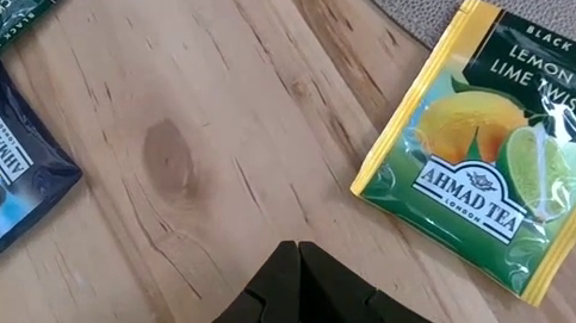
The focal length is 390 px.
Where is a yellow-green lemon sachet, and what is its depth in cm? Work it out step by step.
Pixel: (506, 143)
Edge pixels: (444, 244), (570, 40)
Span in pixels = √((570 - 444)² + (244 - 40)²) = 240 px
Real span ≈ 7.4 cm
Distance from the camera = focal length · real span / span in pixels = 390 · 7.4 / 240 = 12.0 cm
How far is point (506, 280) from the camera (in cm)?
11.2
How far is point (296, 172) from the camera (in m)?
0.126
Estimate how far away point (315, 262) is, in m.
0.090
